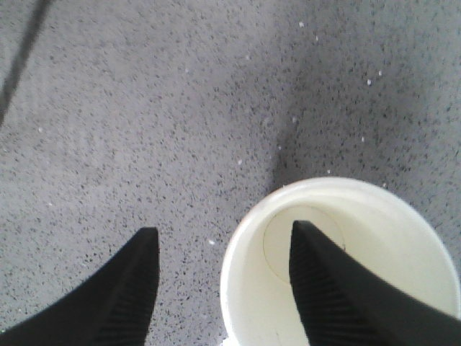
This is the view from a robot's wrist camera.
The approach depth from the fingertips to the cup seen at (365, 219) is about 5.8 cm.
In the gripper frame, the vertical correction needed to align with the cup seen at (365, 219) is 2.6 cm down.
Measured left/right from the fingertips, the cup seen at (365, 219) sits 7.3 cm right.
